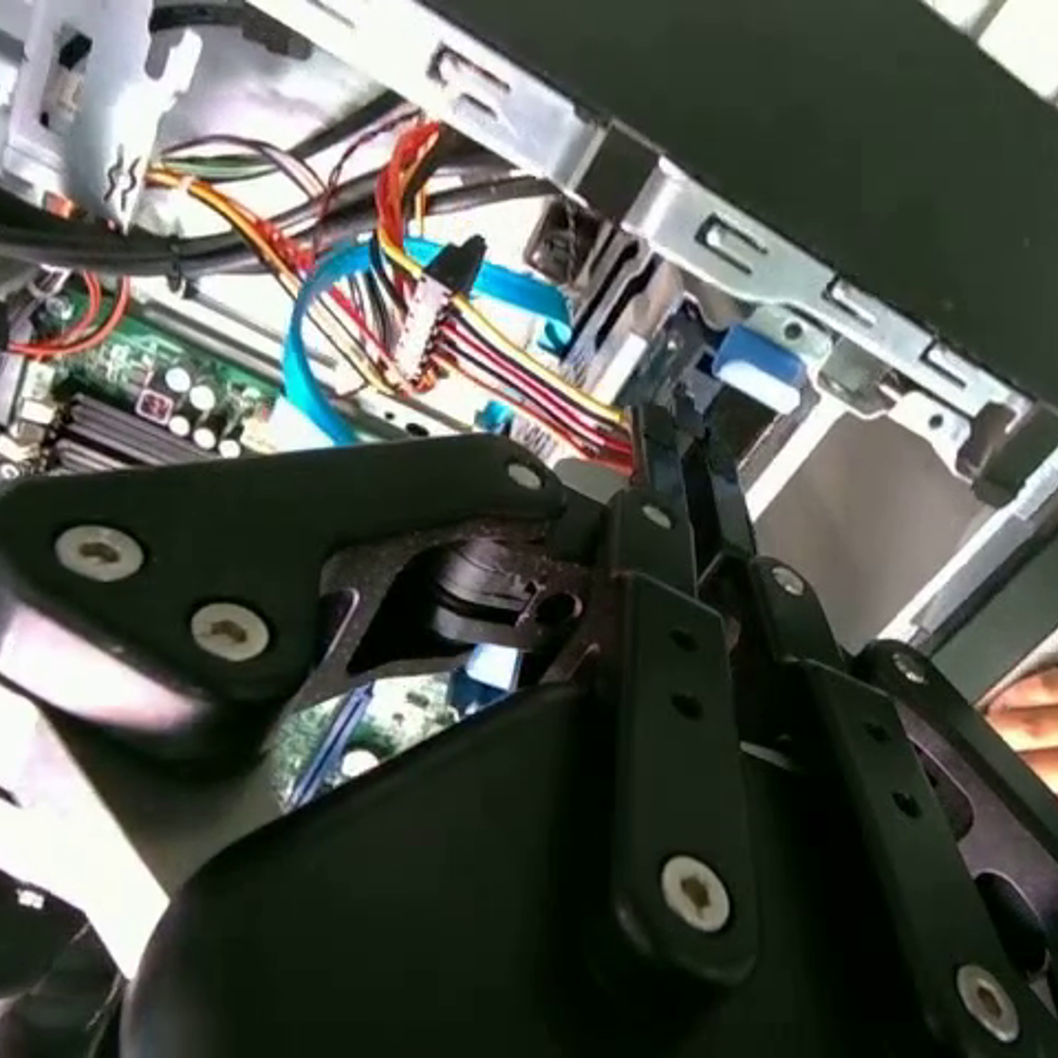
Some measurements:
Q: Quick check: the blue rail wider than 1 inch? (Y/N)
A: N
Q: How long would the blue rail be if I held it up to a ruler? Measure in inches.
A: 0.8 inches
Q: In this picture, how far from the camera is the blue rail? Measure in inches.
A: 6.3 inches
